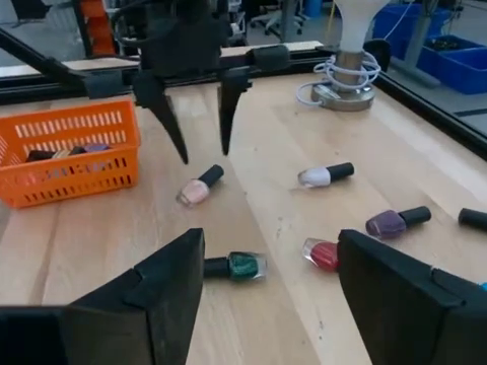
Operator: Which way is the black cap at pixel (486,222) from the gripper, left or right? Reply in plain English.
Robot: From what I can see, right.
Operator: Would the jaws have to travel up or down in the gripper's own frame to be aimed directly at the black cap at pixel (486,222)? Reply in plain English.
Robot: Move down.
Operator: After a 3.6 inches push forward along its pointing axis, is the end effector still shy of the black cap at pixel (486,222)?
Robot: Yes
